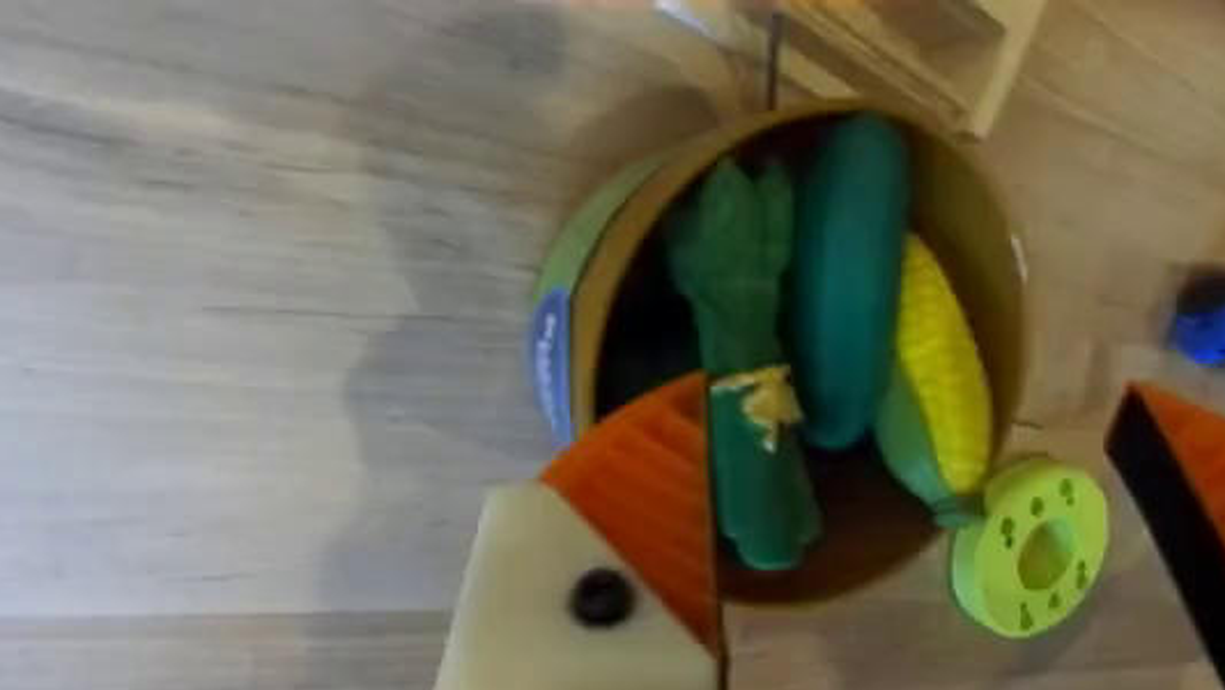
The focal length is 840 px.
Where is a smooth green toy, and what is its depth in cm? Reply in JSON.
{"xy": [858, 180], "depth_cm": 20.4}
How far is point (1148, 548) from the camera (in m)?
0.456
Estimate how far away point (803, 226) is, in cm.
21.5
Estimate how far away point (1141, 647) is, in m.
0.468
